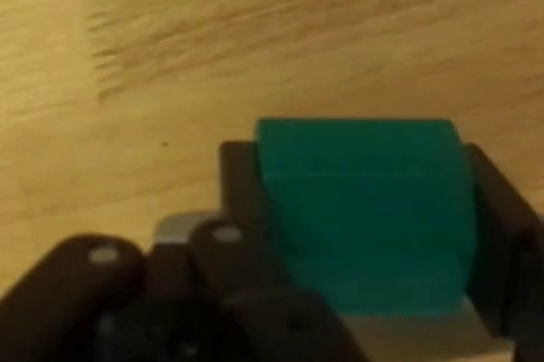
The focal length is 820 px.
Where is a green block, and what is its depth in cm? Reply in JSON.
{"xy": [368, 177], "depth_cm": 15.2}
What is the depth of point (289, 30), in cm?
19.9
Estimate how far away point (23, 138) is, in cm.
20.3
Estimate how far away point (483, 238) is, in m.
0.143
